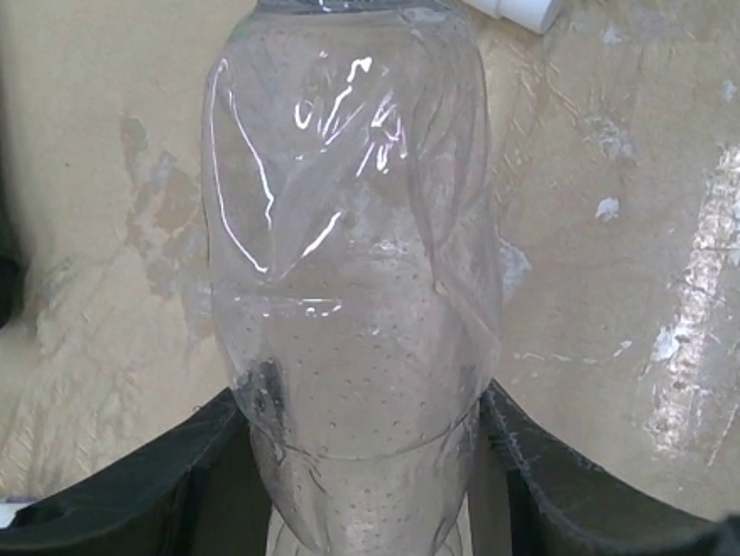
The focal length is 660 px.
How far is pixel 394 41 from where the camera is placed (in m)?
0.088

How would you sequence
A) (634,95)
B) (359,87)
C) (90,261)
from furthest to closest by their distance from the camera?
(90,261) > (634,95) > (359,87)

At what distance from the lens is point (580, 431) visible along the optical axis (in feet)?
0.839

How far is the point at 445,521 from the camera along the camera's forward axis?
0.107 metres

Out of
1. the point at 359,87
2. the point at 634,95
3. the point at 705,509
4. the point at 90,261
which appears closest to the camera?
the point at 359,87

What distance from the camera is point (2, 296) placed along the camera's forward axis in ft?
0.982

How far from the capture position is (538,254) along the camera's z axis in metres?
0.270

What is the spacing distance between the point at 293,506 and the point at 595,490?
1.89 inches

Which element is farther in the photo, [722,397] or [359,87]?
[722,397]

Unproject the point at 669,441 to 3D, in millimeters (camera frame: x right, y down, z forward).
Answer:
(116, 63, 248)

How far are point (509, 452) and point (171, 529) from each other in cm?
4.7

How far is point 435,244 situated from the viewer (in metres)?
0.092

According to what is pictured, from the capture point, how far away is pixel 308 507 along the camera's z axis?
10.3 cm

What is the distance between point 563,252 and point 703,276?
0.056 meters

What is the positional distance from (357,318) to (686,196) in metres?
0.218

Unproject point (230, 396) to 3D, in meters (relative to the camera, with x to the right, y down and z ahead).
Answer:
(-0.025, 0.022, 0.123)

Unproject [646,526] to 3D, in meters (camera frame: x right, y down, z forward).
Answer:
(0.028, 0.025, 0.065)

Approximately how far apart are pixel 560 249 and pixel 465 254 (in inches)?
7.15

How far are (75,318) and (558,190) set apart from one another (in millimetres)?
227

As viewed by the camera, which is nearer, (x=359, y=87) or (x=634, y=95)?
(x=359, y=87)

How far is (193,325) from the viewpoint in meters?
0.299

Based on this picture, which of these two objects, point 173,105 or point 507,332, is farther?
point 173,105

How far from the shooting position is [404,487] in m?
0.100
